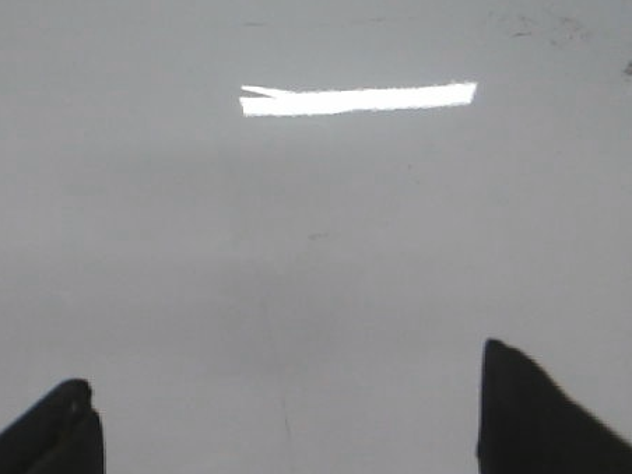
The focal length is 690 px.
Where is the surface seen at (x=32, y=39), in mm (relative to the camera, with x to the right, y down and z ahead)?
(-130, -91, 312)

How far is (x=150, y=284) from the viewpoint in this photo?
32.9 cm

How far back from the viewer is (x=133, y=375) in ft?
1.105

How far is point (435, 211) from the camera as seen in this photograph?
0.328 metres

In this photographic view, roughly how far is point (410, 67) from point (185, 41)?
0.341ft

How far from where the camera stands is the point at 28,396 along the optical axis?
33.8 centimetres

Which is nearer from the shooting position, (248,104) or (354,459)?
(248,104)

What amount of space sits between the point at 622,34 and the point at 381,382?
0.195 metres

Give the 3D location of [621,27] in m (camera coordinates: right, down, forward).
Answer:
(0.137, -0.094, 0.320)

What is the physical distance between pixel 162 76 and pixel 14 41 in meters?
0.070

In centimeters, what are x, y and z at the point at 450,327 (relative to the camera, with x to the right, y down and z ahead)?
(6.5, 4.4, 33.6)

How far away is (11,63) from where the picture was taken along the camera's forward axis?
12.34 inches

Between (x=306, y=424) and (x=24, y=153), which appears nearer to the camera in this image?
(x=24, y=153)

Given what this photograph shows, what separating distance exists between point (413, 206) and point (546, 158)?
64 mm

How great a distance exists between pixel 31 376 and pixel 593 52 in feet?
1.008

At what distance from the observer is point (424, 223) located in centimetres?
32.9

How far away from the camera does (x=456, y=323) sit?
1.102 feet

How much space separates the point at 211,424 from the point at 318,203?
0.401ft

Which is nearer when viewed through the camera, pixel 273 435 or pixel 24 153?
pixel 24 153

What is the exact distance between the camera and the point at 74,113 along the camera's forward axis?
0.317m

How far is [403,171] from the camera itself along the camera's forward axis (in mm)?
325
